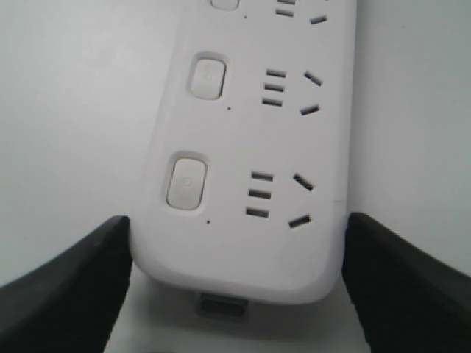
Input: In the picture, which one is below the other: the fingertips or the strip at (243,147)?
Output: the fingertips
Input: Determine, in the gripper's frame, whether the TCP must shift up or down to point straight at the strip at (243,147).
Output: up
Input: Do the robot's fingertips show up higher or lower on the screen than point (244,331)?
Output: higher
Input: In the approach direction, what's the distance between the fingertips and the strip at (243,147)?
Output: approximately 15 millimeters
